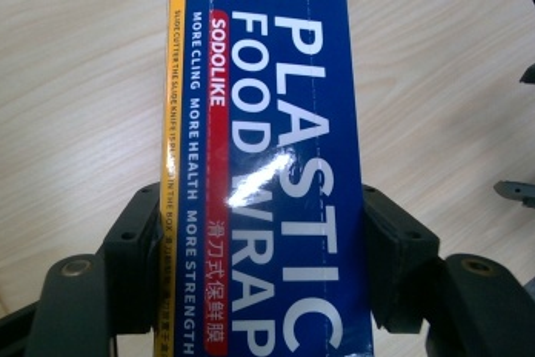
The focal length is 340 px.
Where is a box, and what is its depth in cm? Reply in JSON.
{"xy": [265, 303], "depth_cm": 8.2}
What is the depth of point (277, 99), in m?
0.095
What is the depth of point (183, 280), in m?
0.082
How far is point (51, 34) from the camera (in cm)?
25.1
